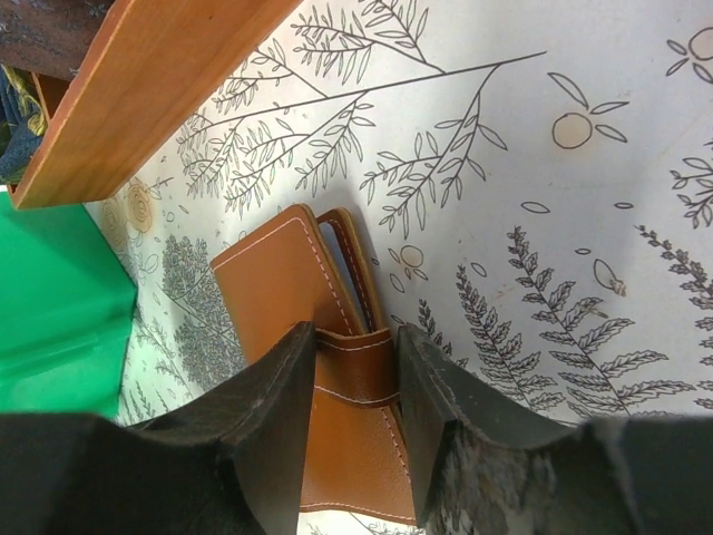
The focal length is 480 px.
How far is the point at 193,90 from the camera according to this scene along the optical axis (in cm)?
18.4

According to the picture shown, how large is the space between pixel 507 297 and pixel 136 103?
149 millimetres

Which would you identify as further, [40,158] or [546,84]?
[40,158]

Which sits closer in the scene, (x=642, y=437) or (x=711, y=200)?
(x=642, y=437)

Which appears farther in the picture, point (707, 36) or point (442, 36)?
point (442, 36)

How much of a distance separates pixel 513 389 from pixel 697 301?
51 mm

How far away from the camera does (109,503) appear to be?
1.40 inches

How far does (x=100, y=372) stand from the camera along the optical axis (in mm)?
309

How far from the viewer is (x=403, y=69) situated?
13.2 cm

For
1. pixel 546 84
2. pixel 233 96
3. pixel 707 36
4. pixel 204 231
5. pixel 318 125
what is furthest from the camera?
pixel 204 231

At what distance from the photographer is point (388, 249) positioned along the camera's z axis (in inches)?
5.90

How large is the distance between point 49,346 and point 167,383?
0.066m

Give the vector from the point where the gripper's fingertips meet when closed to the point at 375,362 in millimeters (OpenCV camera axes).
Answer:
(5, 8, -8)

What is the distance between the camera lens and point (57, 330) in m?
0.257

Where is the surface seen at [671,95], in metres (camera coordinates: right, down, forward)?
(0.061, -0.034, 0.093)

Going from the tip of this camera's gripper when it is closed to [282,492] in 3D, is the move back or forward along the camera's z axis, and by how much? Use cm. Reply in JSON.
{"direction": "back", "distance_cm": 6.2}

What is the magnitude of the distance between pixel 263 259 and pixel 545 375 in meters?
0.098

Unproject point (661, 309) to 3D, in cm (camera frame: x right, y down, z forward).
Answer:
(6.6, 0.9, 10.3)

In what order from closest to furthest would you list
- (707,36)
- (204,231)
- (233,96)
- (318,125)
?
(707,36)
(318,125)
(233,96)
(204,231)

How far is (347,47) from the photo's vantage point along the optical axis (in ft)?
0.470

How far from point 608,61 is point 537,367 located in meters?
0.073

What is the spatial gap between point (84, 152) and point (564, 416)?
8.22 inches

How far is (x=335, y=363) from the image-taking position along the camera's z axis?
14.6 centimetres

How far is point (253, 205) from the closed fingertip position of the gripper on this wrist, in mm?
73

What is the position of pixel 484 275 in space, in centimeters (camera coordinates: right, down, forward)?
(3.4, 0.2, 12.9)

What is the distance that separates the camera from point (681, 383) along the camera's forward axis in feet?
0.338

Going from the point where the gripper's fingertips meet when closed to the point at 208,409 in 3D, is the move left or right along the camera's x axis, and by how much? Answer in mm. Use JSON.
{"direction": "left", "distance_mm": 24}
